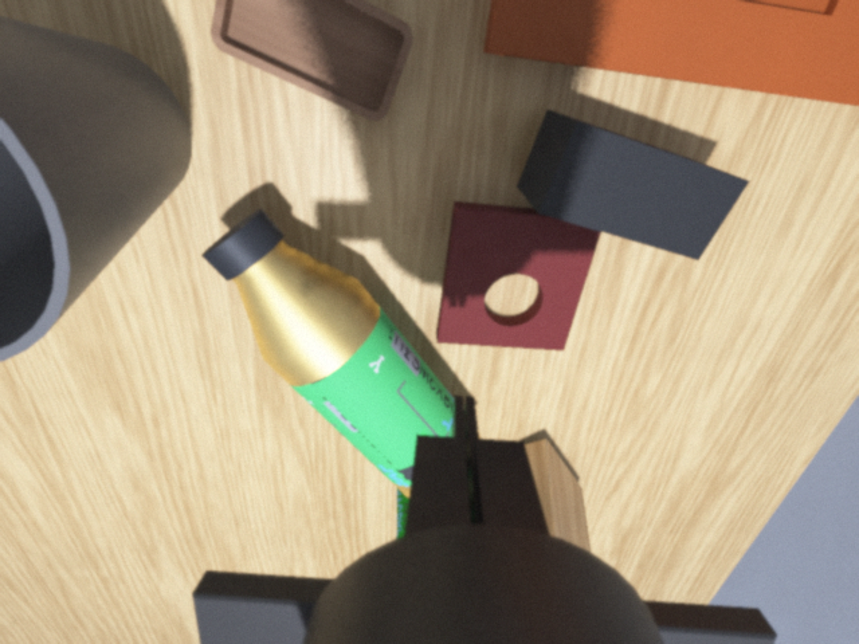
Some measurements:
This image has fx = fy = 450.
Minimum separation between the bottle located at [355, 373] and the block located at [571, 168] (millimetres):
79
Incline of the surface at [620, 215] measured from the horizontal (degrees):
0
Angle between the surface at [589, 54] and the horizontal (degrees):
0
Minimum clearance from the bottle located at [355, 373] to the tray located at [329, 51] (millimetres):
48
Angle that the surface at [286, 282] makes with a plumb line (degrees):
48
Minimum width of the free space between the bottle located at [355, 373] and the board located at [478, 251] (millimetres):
11
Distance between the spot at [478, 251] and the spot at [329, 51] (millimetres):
100
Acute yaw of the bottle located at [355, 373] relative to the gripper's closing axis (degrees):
56
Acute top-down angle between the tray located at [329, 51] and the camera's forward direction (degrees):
61
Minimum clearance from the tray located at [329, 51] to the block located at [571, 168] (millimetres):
60
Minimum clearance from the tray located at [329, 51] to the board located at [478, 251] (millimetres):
47
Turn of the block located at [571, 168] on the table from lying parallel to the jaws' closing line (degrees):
15
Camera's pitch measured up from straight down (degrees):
31
